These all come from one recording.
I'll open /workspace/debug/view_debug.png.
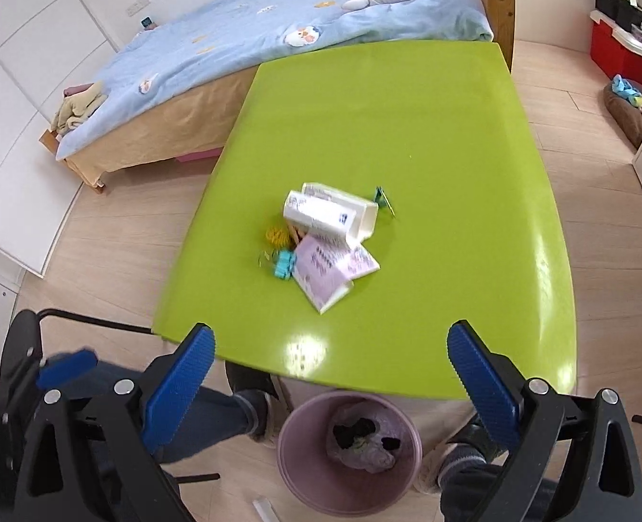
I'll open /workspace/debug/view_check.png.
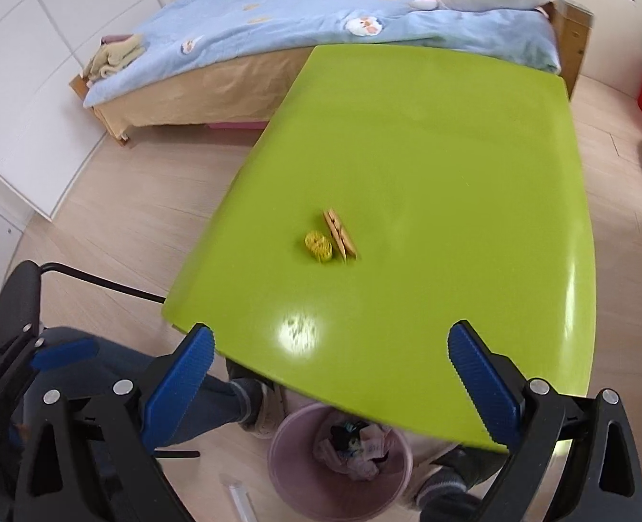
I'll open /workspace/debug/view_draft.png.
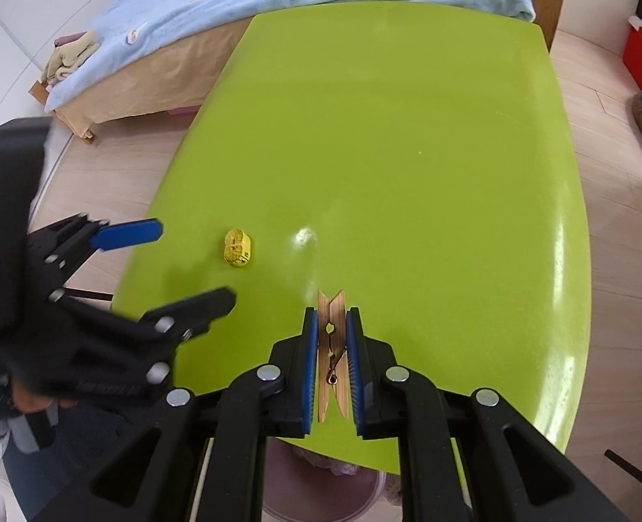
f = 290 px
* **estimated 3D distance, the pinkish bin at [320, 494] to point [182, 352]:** 37.7 centimetres
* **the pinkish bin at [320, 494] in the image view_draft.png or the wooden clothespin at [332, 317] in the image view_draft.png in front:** the wooden clothespin
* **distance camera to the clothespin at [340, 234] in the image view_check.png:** 27.7 centimetres
